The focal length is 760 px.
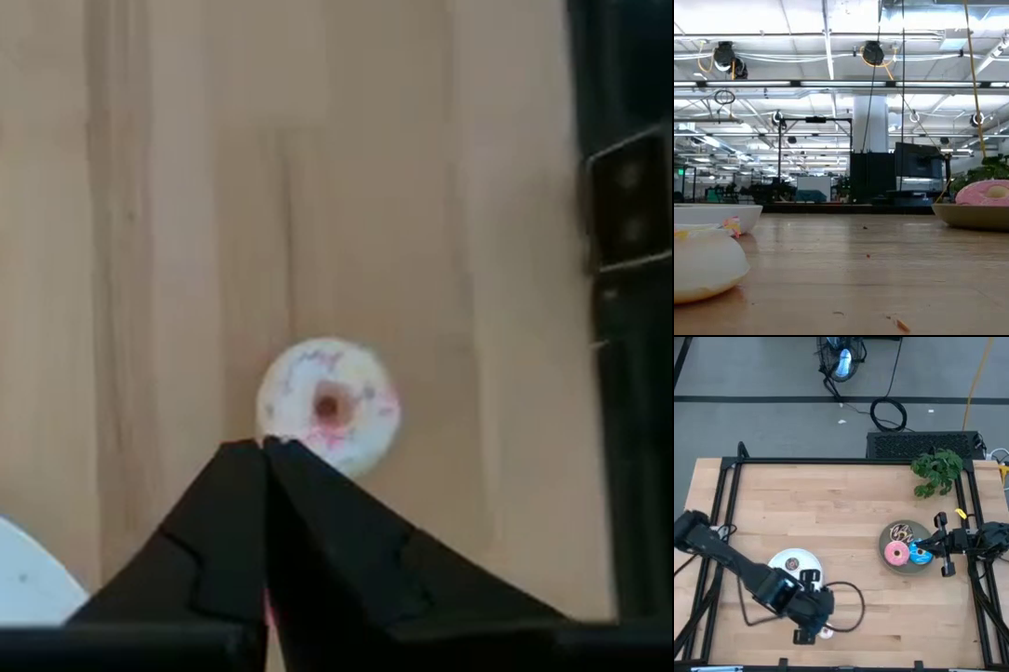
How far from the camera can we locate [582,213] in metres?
0.320

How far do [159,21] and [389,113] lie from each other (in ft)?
0.322

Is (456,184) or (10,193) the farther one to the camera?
(456,184)

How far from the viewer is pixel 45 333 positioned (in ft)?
0.877

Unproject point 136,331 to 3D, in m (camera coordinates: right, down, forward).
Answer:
(-0.075, -0.002, 0.277)

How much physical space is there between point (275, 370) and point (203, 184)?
0.078 m

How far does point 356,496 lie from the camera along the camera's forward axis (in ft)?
0.283

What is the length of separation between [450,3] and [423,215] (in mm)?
88

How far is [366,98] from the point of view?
12.15 inches

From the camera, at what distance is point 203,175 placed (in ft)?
0.943

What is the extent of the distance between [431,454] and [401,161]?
116 mm

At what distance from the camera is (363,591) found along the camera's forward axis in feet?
0.213

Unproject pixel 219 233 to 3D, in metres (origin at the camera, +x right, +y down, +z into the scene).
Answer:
(-0.045, -0.040, 0.289)

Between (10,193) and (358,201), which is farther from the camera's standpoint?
(358,201)

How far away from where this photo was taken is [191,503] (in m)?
0.081

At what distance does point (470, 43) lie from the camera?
0.320 meters

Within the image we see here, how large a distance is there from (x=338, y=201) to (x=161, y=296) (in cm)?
8.0

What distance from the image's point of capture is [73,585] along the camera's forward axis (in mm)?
246

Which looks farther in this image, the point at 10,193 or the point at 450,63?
the point at 450,63

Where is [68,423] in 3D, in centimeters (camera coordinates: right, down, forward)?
(-10.0, 3.3, 27.0)

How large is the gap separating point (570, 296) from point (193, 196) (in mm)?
152
